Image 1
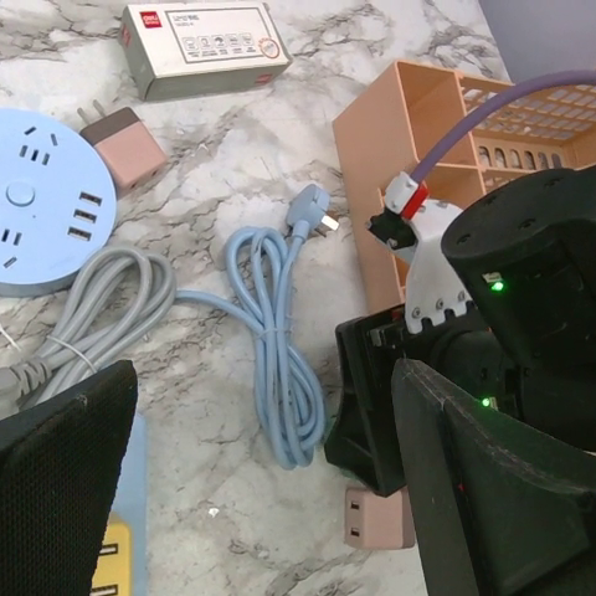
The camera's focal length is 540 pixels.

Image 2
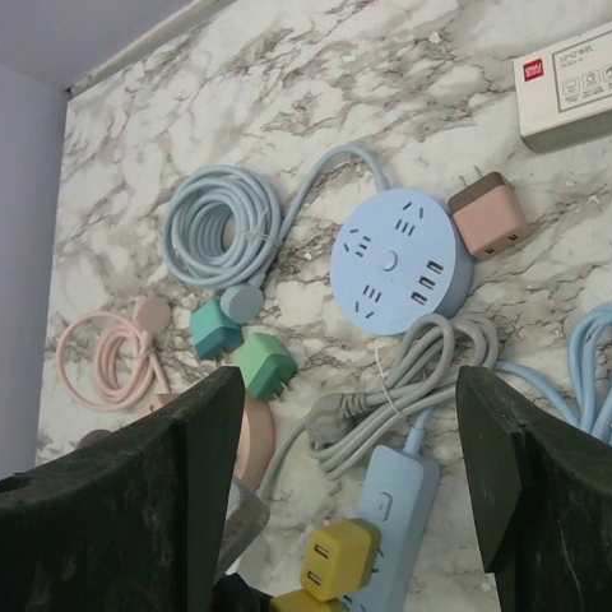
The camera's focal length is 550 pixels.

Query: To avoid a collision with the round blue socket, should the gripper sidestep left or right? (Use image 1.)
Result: right
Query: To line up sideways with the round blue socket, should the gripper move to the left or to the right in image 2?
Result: right
